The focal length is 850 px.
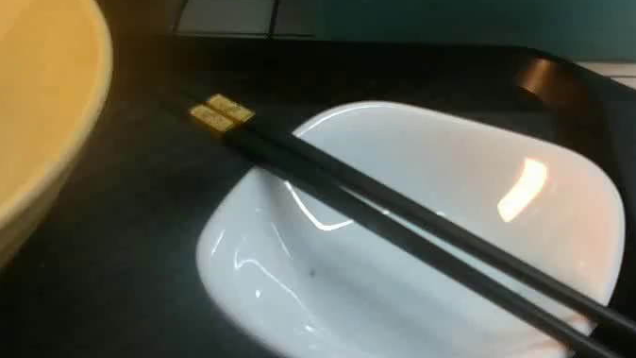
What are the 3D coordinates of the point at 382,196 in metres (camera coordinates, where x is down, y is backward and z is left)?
(0.006, -0.278, -0.021)

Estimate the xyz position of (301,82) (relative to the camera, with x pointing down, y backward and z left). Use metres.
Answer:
(-0.042, -0.373, 0.007)

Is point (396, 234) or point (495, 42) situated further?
point (495, 42)

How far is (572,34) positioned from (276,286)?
0.192m

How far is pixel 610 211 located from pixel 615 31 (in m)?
0.132

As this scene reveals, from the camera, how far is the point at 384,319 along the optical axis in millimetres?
267

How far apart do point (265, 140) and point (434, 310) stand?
83 millimetres

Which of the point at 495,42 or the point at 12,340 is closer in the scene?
the point at 12,340

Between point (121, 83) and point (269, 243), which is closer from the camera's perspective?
point (269, 243)

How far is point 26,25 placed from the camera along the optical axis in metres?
0.284

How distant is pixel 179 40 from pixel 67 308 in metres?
0.151

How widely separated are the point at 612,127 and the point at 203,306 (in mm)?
161

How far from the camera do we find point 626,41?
374mm

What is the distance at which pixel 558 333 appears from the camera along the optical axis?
9.36 inches

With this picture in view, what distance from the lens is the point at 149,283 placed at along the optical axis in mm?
284

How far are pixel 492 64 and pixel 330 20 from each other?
75mm

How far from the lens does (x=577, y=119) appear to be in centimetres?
33.8

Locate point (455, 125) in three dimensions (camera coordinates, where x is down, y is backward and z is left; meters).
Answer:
(-0.019, -0.303, -0.049)

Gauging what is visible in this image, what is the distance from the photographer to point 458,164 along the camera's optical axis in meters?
0.302

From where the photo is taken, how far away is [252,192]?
28.2cm

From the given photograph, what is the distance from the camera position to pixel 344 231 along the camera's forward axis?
0.969ft
